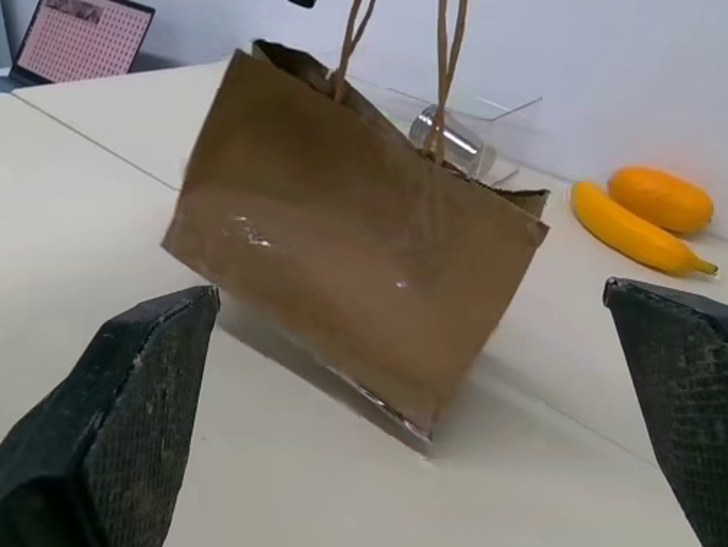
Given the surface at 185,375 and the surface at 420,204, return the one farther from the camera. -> The surface at 420,204.
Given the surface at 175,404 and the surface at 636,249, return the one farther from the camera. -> The surface at 636,249.
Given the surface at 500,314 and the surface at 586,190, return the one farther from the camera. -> The surface at 586,190.
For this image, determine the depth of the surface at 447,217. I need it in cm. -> 27.5 centimeters.
